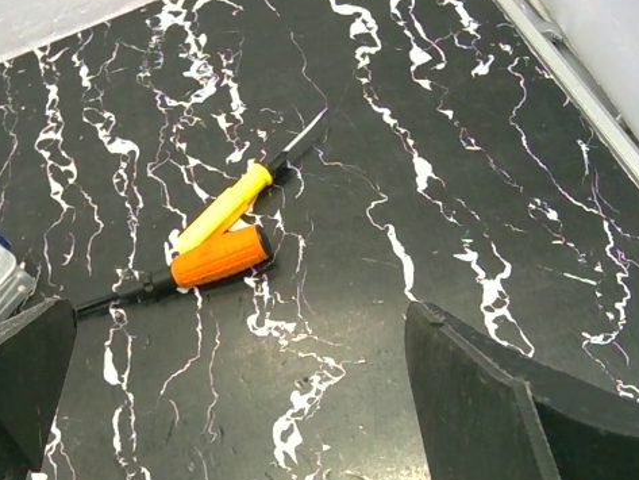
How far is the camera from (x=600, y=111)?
0.405 m

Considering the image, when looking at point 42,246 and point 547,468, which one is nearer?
point 547,468

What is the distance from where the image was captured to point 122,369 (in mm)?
362

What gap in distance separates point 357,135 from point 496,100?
9.9cm

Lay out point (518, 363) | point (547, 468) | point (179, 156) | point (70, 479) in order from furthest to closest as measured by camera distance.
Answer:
1. point (179, 156)
2. point (70, 479)
3. point (518, 363)
4. point (547, 468)

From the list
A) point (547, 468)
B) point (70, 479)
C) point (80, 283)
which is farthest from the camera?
point (80, 283)

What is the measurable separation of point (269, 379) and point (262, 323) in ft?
0.118

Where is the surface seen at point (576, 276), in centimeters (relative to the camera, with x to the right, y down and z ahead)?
(14.5, 2.1, 34.6)

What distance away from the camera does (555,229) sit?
36.3 centimetres

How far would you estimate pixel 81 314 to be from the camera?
0.388 meters

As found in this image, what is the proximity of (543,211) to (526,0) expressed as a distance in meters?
0.201

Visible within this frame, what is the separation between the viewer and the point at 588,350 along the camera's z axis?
32.4 cm

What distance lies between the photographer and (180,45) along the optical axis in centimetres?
51.6

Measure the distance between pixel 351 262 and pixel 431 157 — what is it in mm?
95

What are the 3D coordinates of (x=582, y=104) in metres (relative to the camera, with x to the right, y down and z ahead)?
(0.175, -0.091, 0.409)

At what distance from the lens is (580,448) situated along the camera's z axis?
0.233 feet

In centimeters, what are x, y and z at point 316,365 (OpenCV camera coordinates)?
(-0.2, 7.4, 34.4)

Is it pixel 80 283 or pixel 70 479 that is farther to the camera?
pixel 80 283

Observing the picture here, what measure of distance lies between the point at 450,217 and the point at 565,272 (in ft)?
0.242

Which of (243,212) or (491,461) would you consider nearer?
(491,461)

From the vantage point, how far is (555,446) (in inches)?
3.02

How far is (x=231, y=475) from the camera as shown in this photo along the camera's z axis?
0.319 m

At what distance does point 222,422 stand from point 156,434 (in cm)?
4.1
